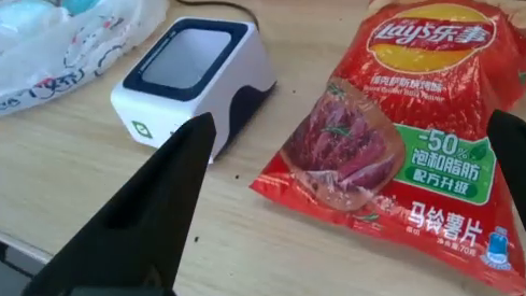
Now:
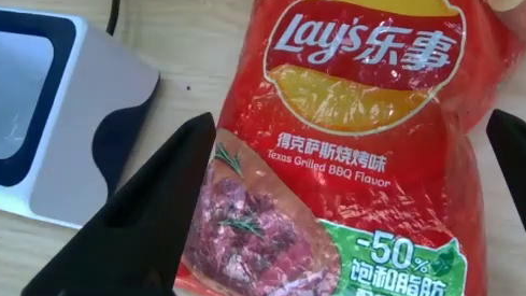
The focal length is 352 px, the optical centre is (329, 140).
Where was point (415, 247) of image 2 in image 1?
[459, 140]
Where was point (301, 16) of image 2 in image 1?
[393, 24]
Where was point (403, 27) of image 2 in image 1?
[457, 25]
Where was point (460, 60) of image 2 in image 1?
[493, 41]
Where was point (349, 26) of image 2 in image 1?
[423, 26]
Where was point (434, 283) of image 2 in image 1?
[471, 166]
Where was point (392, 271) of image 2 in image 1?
[441, 156]
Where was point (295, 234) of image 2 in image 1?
[374, 133]
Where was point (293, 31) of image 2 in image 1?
[387, 30]
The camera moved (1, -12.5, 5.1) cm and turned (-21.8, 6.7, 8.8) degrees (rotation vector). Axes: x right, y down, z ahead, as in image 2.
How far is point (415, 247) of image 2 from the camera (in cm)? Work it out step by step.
Match in image 1: (459, 140)
Lens distortion: small
Without the rotation = (459, 140) rotated by (21.8, -6.7, -8.8) degrees = (410, -16)
Disparity in y = -16 - 247 = -263 px
Pixels from centre = -16 - 140 = -156 px
Depth = (focal length * move down - pixels from centre * move ahead) / disparity = (352 * (-12.5) - (-156) * 5.1) / (-263) = (-4400 - (-795.6)) / (-263) = -3604.4 / (-263) = 13.7 cm
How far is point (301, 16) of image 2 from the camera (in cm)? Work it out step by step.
Match in image 1: (393, 24)
Lens distortion: small
Without the rotation = (393, 24) rotated by (21.8, -6.7, -8.8) degrees = (327, -160)
Disparity in y = -160 - 16 = -176 px
Pixels from centre = -160 - 140 = -300 px
Depth = (focal length * move down - pixels from centre * move ahead) / disparity = (352 * (-12.5) - (-300) * 5.1) / (-176) = (-4400 - (-1530)) / (-176) = -2870 / (-176) = 16.3 cm
